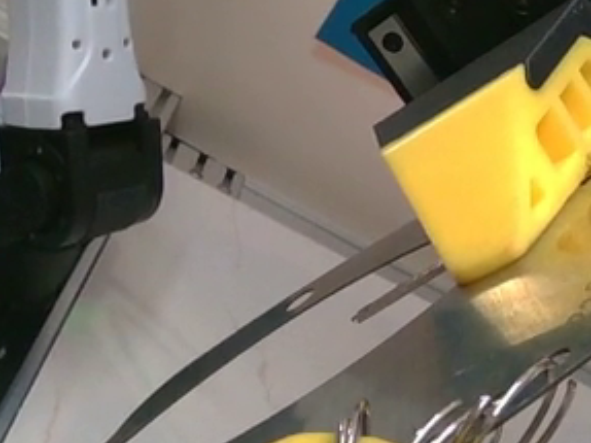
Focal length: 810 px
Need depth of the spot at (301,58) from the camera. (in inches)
29.4 in
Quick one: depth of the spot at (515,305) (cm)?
13.6 cm
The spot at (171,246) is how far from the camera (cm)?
63.9 cm
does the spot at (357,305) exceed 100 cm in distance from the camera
no
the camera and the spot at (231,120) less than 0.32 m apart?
no
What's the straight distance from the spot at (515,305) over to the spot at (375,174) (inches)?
26.7 in
